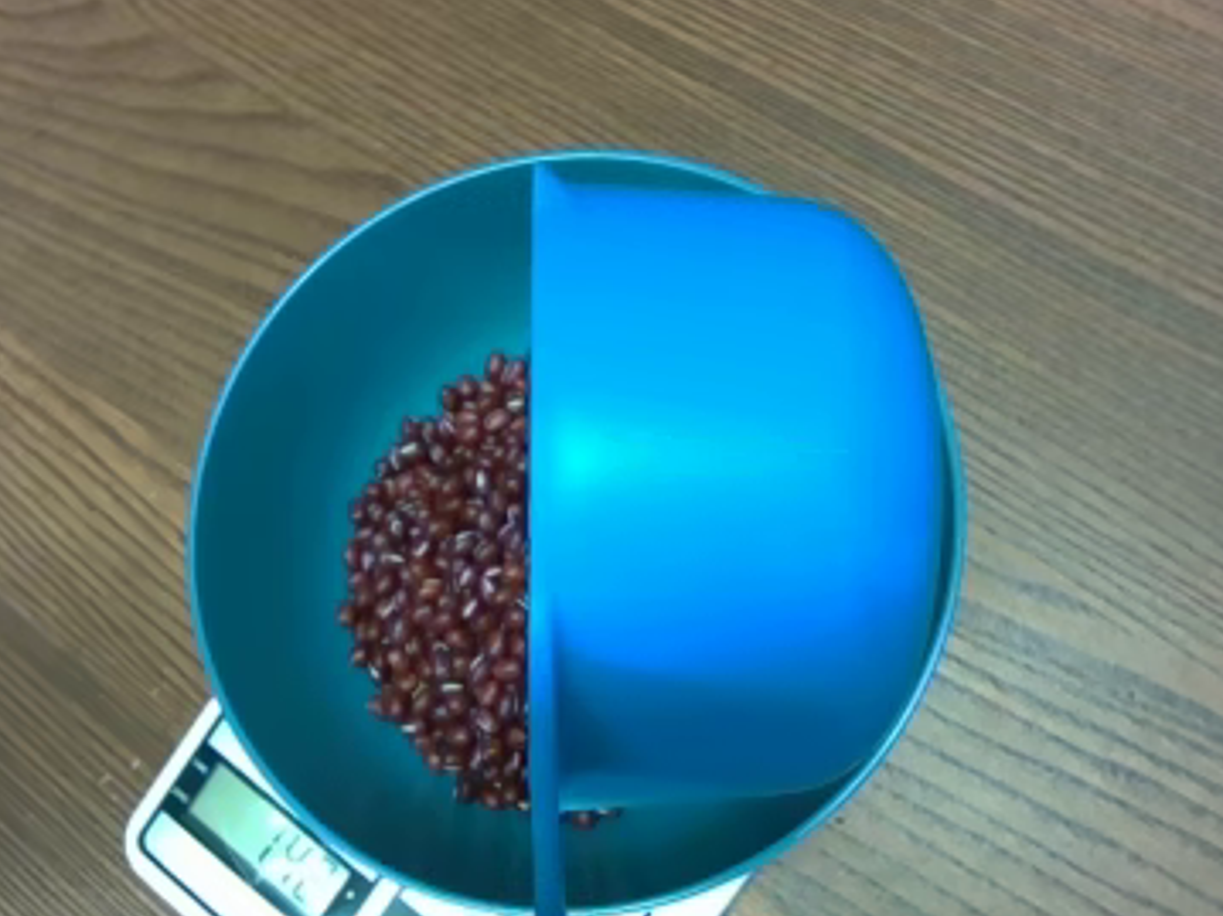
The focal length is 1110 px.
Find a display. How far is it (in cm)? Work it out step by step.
Location: (284, 859)
Endpoints: (202, 788), (331, 899)
Apparent size = √((331 − 202)² + (899 − 788)²) = 170 px
Actual size ≈ 5.1 cm
Depth = focal length × actual size / apparent size = 1110 × 5.1 / 170 = 33.3 cm
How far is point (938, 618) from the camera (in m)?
0.217
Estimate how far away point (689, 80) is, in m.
0.364
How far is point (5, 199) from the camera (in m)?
0.394
